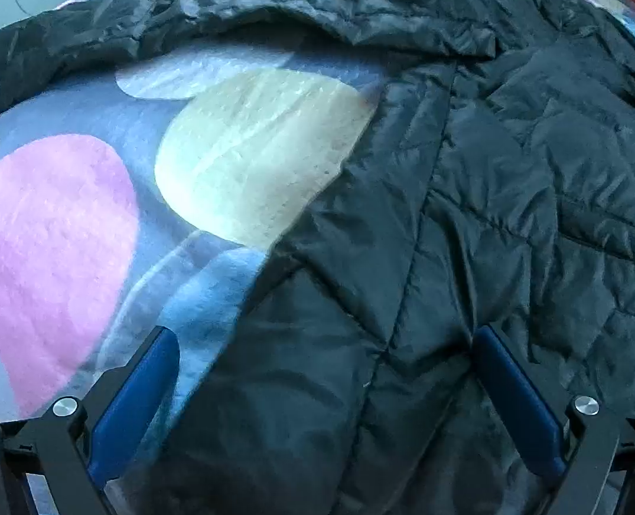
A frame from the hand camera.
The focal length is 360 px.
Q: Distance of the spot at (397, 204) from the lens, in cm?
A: 10.8 cm
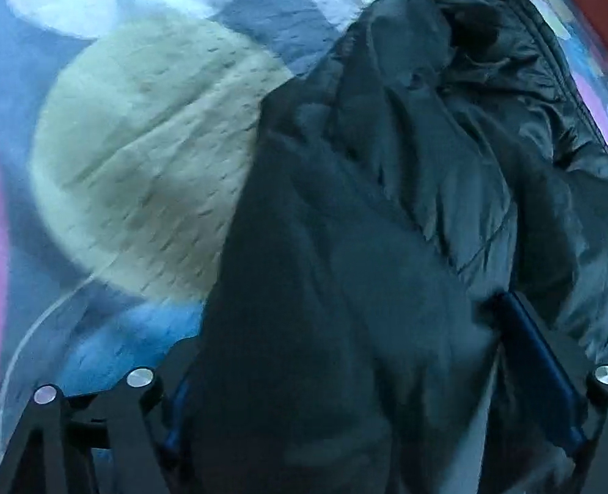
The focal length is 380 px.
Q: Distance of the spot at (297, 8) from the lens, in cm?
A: 15.1 cm
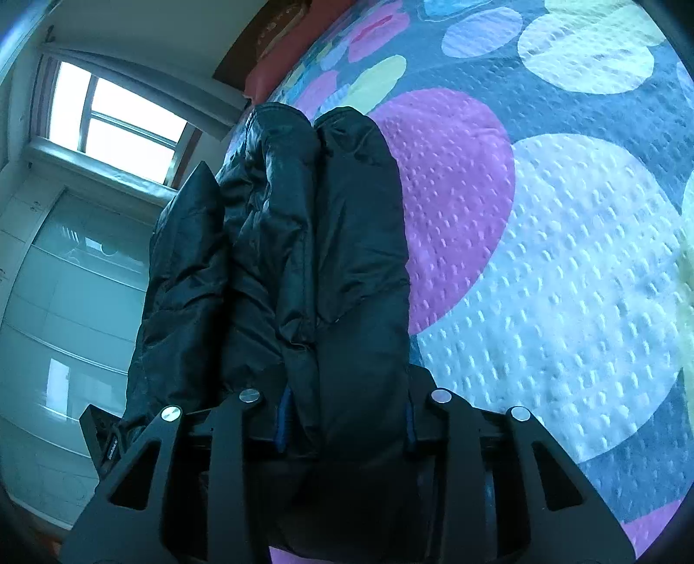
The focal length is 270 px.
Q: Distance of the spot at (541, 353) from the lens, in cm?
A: 6.7 cm
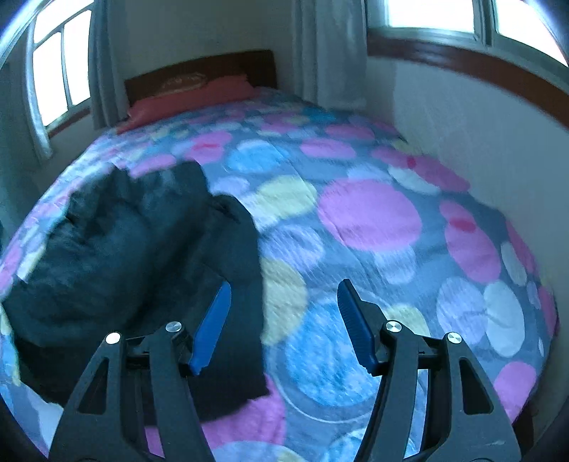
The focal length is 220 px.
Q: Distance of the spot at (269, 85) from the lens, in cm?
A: 152.5 cm
